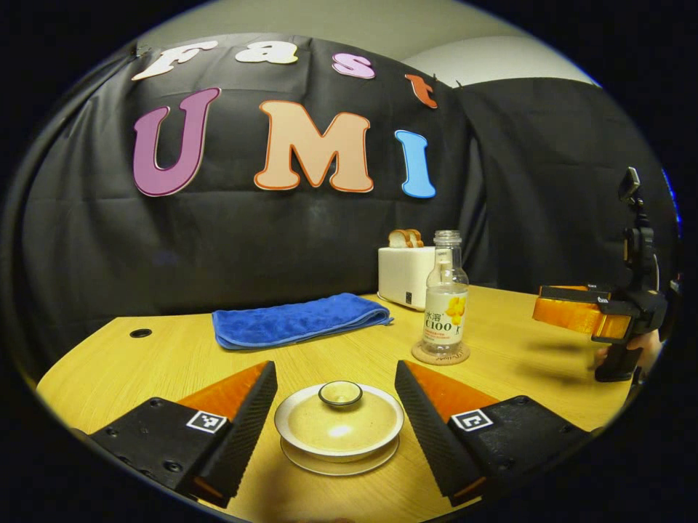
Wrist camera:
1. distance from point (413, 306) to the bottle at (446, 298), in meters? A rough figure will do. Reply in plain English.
Measured in 3D, the distance from point (413, 306) to the bottle at (446, 298) is 0.24m.
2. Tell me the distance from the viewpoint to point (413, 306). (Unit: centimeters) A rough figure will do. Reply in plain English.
The depth of point (413, 306) is 52cm.
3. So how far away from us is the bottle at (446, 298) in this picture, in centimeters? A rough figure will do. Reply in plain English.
In this image, the depth of the bottle at (446, 298) is roughly 28cm.
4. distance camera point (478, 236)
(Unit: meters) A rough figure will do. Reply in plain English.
Point (478, 236) appears at a camera distance of 0.92m.
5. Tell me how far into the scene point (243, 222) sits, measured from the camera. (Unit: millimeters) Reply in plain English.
The distance from the camera to point (243, 222) is 516mm.
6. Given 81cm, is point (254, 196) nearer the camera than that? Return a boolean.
True
